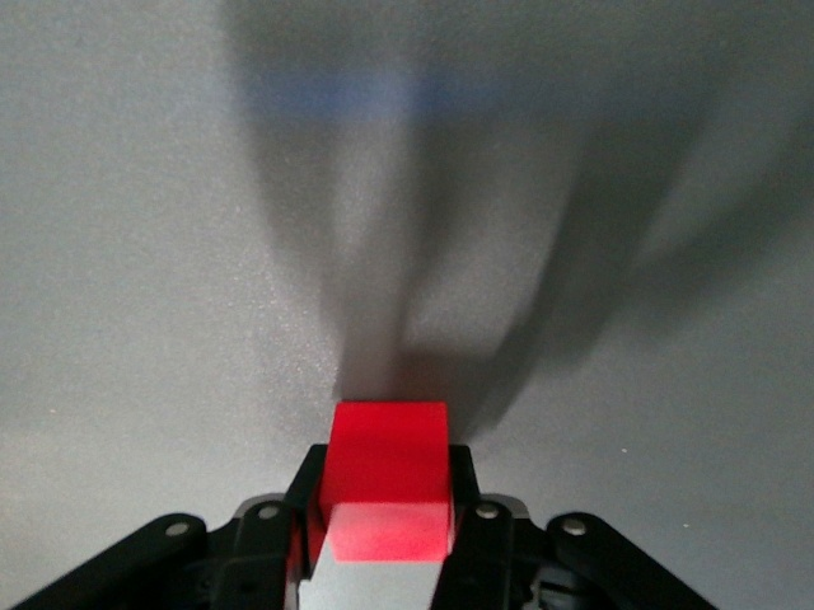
**Question:** Quick check: width of the red cube located at column 387, row 481?
**Answer:** 3.6 cm

**Question:** camera to the red cube located at column 387, row 481 distance pls
**Answer:** 13.4 cm

